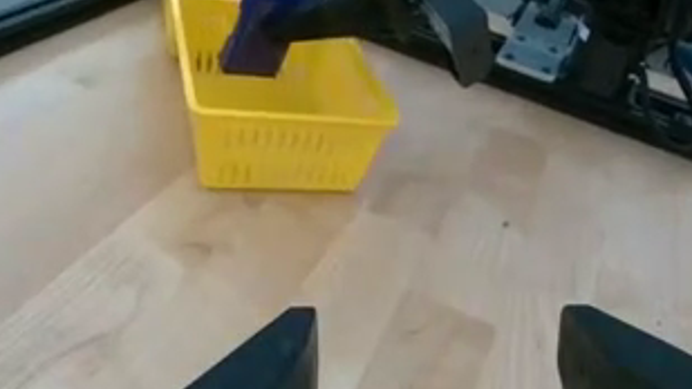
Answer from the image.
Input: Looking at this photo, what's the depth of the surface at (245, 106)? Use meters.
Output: 0.476 meters.
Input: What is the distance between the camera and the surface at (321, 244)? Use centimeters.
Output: 38.1 centimeters.
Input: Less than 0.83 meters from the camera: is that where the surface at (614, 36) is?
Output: Yes.
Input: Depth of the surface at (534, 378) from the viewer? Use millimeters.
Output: 332 millimeters.
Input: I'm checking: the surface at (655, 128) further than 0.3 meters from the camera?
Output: Yes.
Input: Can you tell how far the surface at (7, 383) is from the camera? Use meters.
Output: 0.276 meters.
